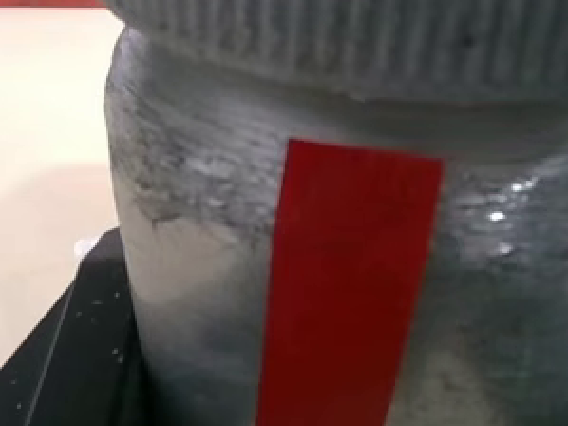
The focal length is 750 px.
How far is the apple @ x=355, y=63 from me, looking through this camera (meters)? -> No apple in view
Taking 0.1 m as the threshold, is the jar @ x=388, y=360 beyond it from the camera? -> Nope
